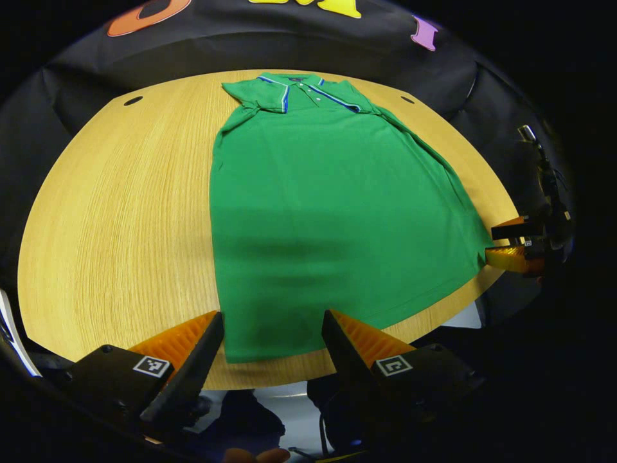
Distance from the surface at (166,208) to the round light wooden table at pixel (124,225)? The vector from the round light wooden table at pixel (124,225) to the surface at (166,208) has a length of 5.2 centimetres.
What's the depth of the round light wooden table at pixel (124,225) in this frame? The round light wooden table at pixel (124,225) has a depth from the camera of 14.3 centimetres.
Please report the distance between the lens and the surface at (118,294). From the viewpoint of this photo, the surface at (118,294) is 11.4 centimetres away.
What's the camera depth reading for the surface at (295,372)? The surface at (295,372) sits 12.7 centimetres from the camera.
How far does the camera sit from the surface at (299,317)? From the viewpoint of this photo, the surface at (299,317) is 14.7 centimetres away.
